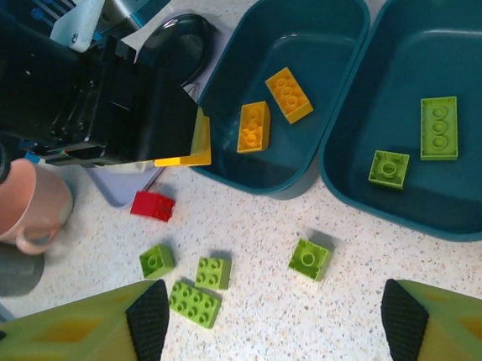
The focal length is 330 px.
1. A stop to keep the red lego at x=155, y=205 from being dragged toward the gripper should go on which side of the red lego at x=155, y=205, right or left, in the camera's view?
right
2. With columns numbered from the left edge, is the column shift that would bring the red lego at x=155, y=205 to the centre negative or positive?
positive
